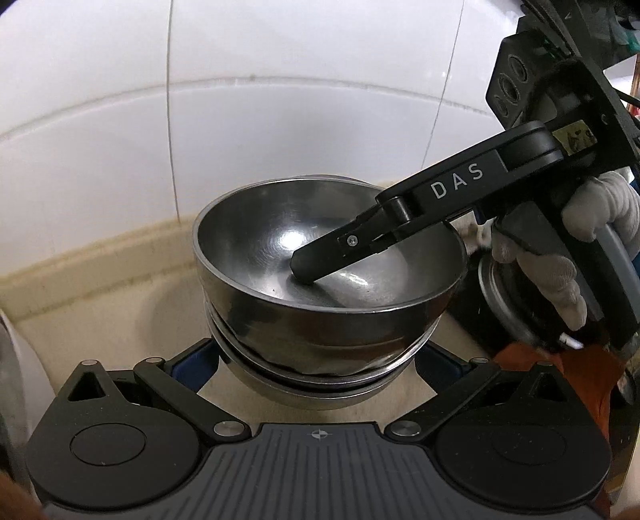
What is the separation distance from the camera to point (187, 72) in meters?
0.177

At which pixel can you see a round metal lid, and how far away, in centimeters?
[499, 304], 27.9 centimeters

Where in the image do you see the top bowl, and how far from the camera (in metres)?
[280,241], 0.167 metres

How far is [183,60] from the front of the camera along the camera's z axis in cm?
16.8

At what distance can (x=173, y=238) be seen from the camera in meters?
0.252

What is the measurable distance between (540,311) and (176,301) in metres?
0.355

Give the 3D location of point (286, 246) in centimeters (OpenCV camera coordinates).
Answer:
(-1.9, -1.4, 16.9)

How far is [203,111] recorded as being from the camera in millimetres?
207

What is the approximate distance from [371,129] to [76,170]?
30.0 cm

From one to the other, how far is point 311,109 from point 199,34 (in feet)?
0.427

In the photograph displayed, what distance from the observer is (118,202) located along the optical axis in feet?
0.696

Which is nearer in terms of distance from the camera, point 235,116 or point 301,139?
point 235,116

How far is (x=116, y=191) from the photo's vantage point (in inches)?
8.08

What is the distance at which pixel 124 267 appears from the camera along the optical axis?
9.33 inches

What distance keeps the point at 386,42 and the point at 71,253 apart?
1.222 feet

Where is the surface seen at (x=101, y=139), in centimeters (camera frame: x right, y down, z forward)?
(-17.1, -10.3, 17.1)

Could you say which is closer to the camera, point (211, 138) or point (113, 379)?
point (113, 379)

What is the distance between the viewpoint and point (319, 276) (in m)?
0.153

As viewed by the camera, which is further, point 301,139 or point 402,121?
point 402,121
